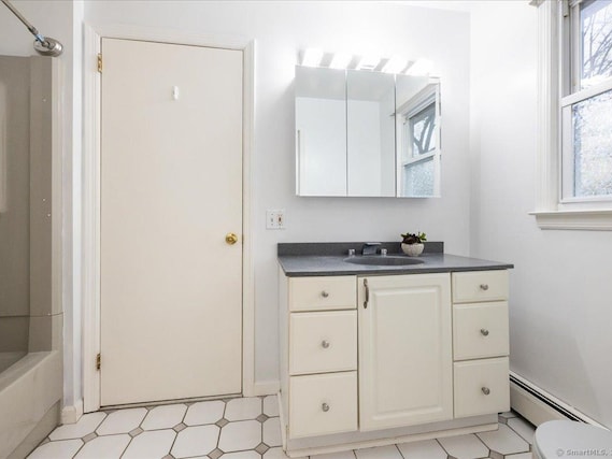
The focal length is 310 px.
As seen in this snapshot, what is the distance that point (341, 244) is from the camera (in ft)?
6.10

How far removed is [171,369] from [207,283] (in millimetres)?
512

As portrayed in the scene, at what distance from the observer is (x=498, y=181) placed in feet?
5.89

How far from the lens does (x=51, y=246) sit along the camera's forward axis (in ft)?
4.89

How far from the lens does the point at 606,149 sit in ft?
4.17

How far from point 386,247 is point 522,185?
79 centimetres

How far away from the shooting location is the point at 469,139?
79.7 inches

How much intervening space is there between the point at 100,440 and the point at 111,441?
5 cm

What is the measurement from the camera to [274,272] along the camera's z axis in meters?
1.81

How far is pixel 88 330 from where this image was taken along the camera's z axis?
63.9 inches

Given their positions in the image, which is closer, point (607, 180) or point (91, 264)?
point (607, 180)

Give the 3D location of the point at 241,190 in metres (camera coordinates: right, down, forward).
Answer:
(-0.37, -0.22, 1.78)

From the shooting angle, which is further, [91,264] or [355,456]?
[91,264]

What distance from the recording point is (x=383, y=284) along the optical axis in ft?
4.39

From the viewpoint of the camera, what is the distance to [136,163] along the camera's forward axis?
5.53ft

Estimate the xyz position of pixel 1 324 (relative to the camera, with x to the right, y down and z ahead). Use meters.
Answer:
(-1.41, 0.44, 1.44)

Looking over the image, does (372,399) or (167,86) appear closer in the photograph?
(372,399)

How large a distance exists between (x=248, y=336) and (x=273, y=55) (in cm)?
165

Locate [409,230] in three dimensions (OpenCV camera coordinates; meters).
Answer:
(0.66, 0.01, 1.96)

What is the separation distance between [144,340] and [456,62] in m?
2.55

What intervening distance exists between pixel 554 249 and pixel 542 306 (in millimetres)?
298
